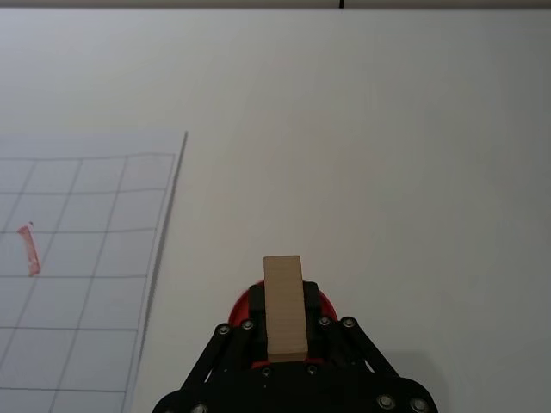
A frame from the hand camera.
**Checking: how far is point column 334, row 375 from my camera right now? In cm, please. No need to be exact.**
11 cm.

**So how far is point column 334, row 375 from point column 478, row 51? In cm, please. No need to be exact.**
30 cm.

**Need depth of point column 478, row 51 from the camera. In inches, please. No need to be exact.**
11 in.

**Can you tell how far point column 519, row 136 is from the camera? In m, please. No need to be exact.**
0.25 m.

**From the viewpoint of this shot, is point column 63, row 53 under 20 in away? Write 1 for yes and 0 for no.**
1

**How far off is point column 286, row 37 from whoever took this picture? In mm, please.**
317 mm.

